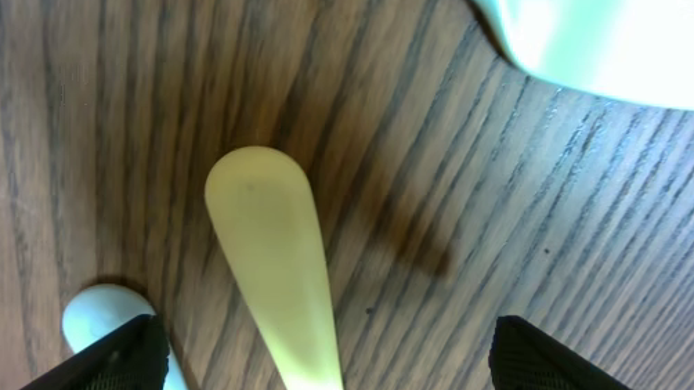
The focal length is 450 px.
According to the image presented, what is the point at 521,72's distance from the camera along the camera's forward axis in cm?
9.1

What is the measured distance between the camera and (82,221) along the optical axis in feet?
0.327

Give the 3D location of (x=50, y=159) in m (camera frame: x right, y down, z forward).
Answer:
(-0.064, -0.008, 0.092)

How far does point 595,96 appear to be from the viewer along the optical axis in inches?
3.70

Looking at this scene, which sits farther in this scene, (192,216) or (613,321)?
(613,321)

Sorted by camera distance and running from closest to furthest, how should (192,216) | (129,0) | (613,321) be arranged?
(129,0) < (192,216) < (613,321)

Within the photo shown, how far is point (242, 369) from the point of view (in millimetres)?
122

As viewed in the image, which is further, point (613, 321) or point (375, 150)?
point (613, 321)

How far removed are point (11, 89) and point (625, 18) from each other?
119 mm

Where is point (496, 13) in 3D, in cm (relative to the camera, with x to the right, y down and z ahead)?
(2.7, -3.3, 8.2)

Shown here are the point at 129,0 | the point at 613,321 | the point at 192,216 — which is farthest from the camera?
the point at 613,321

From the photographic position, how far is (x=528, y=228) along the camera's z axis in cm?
10.7

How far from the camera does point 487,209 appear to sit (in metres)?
0.104

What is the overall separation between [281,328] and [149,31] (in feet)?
0.239

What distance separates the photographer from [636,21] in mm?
83

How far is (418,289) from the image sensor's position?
0.372 feet

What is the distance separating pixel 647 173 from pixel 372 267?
65mm

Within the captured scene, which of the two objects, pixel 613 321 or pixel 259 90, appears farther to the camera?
pixel 613 321

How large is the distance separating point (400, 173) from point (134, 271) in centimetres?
6.7

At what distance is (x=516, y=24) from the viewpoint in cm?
8.2

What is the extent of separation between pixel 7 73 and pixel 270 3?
2.15 inches

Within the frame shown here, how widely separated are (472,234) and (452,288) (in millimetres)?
16

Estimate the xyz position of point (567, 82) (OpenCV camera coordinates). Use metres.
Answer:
(0.042, -0.022, 0.088)
